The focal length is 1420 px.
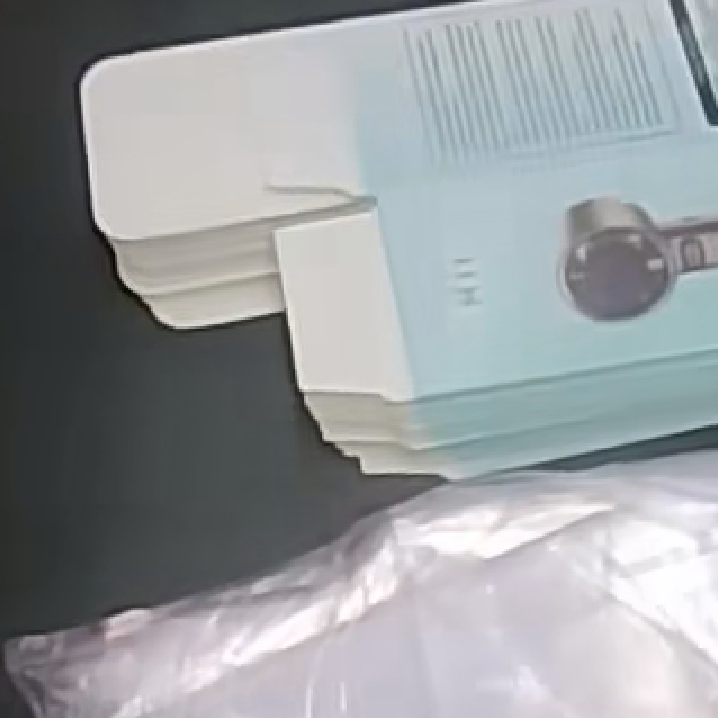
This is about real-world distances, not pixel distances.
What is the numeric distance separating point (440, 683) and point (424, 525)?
0.137ft

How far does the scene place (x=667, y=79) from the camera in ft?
1.261

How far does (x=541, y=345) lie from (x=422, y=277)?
36 millimetres

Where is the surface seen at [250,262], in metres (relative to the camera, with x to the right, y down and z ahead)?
(-0.028, -0.026, 0.382)

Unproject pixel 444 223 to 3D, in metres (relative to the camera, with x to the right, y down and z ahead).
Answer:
(0.022, -0.035, 0.370)

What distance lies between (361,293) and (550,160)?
6.2 centimetres

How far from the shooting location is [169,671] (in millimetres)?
337

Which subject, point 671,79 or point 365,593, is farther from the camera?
point 671,79

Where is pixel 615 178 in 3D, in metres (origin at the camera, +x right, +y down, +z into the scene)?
(0.068, -0.047, 0.373)

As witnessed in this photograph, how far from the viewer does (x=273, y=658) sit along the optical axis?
0.332 metres

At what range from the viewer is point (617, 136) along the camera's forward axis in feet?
1.239

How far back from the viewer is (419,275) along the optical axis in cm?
36.6

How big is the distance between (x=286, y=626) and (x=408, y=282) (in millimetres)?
93

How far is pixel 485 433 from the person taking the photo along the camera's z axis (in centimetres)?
36.3

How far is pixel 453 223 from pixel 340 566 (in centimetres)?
9.4

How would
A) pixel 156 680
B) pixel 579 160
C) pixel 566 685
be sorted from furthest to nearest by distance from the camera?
pixel 579 160
pixel 156 680
pixel 566 685

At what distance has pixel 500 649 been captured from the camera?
1.014ft

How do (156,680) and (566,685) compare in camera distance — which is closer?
(566,685)

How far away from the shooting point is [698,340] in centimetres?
35.6

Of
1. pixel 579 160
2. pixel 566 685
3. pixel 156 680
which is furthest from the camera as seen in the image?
pixel 579 160

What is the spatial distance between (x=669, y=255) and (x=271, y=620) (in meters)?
0.137

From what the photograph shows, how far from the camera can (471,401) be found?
35.7cm

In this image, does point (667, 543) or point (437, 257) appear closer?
point (667, 543)
